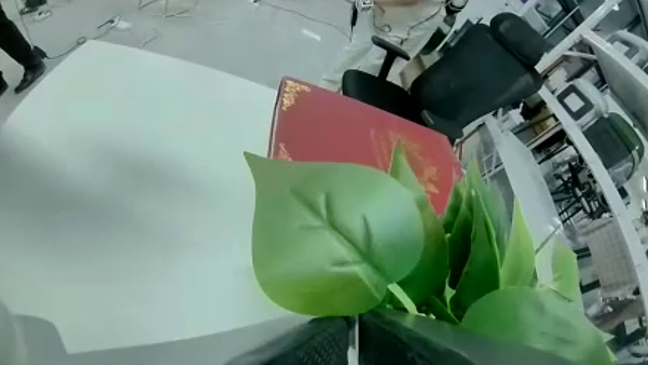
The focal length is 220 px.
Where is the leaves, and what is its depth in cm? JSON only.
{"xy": [341, 231], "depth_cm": 9.3}
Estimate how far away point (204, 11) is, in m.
1.69
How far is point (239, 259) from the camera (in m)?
0.18
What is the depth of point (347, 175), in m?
0.10
